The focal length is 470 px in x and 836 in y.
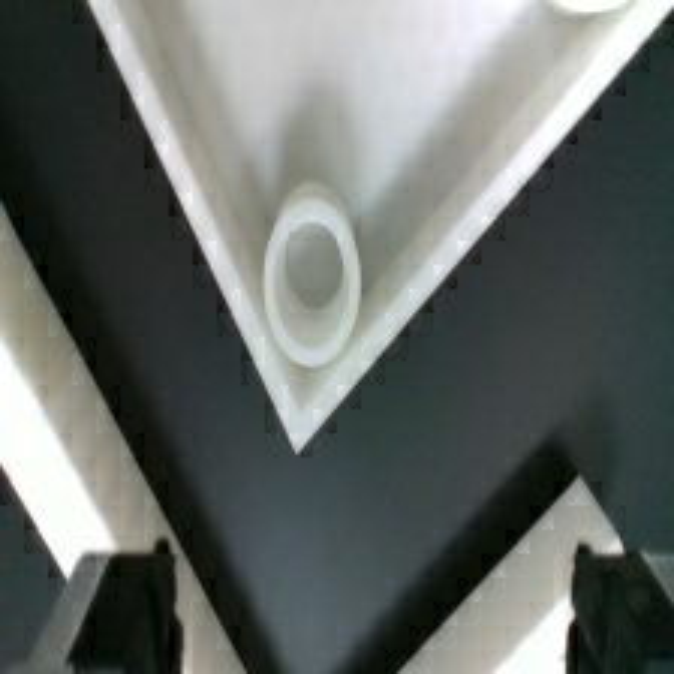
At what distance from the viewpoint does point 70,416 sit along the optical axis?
17.2cm

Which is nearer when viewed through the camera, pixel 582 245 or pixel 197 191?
pixel 197 191

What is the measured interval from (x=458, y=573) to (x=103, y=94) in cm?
17.6

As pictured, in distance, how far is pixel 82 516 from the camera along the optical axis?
17.0 cm

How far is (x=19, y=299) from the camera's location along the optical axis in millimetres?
170

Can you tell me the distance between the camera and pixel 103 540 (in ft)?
0.562

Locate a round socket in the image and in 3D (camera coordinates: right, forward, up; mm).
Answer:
[314, 272], at (-10, 181, 13)

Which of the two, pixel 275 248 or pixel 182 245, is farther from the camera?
pixel 182 245

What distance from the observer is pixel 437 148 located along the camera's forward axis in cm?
17.7

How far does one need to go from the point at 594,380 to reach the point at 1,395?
22.1cm

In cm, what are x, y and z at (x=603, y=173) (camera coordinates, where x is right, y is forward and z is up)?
(9.9, 18.1, 3.4)

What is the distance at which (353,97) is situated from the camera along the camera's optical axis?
0.566 ft

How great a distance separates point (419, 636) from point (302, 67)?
14.3 cm

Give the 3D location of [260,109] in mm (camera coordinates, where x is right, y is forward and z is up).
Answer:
(-30, 172, 45)

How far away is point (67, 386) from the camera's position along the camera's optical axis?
0.175m

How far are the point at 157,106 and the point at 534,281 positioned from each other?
0.141 metres

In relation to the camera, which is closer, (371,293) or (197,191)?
(197,191)

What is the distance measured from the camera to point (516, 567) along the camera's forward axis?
0.197 metres
